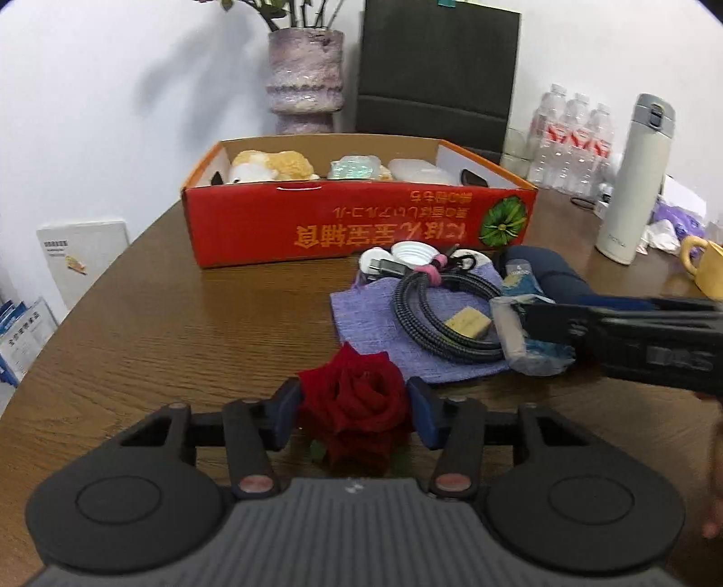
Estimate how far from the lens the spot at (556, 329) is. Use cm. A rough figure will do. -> 15 centimeters
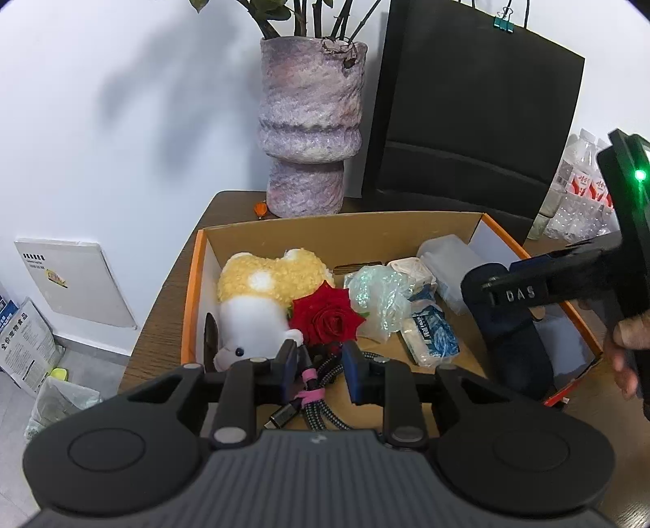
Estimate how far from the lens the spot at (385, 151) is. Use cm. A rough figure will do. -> 32 centimeters
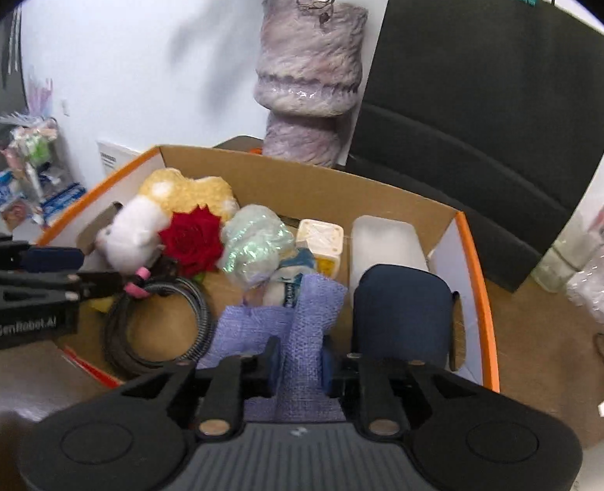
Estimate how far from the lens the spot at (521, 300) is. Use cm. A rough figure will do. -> 26 centimeters
